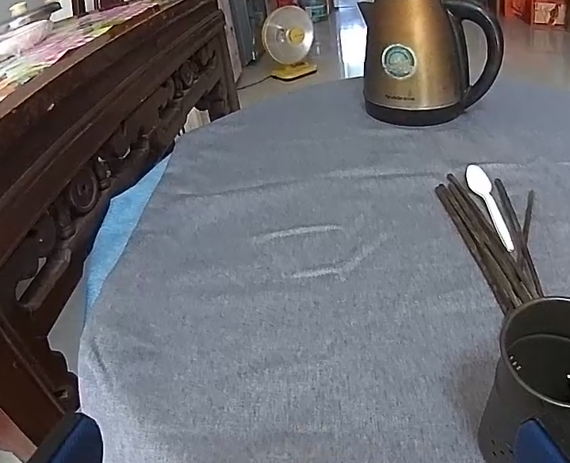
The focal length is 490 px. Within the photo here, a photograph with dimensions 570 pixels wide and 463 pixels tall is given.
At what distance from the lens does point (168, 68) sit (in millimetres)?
674

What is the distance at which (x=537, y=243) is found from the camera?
0.430 m

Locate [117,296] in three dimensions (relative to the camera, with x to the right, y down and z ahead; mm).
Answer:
(-159, 60, 441)

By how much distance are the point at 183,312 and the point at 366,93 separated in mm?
476

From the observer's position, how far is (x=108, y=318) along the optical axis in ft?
1.379

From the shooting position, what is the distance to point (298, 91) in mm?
835

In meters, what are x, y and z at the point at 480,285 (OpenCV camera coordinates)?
(0.170, 0.045, 0.398)

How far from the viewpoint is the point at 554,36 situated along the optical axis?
3.213 meters

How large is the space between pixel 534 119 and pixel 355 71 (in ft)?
7.323

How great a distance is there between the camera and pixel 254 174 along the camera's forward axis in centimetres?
60.4

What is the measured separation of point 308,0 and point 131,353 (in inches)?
167.73

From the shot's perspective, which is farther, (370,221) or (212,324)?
(370,221)

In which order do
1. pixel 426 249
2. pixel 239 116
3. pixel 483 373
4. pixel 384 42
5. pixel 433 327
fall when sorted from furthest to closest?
pixel 239 116 > pixel 384 42 > pixel 426 249 > pixel 433 327 > pixel 483 373

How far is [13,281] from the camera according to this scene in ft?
1.430

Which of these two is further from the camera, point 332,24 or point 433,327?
point 332,24

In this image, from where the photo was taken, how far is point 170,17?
0.705 m

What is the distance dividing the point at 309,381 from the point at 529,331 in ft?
0.527

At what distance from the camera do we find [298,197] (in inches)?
21.48

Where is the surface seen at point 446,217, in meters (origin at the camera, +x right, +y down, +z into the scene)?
(0.166, -0.016, 0.482)

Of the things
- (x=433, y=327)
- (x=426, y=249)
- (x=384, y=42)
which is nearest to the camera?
(x=433, y=327)

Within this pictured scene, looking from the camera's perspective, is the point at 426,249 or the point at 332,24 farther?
the point at 332,24

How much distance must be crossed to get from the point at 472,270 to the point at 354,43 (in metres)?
3.215

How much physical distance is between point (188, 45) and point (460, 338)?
0.624m
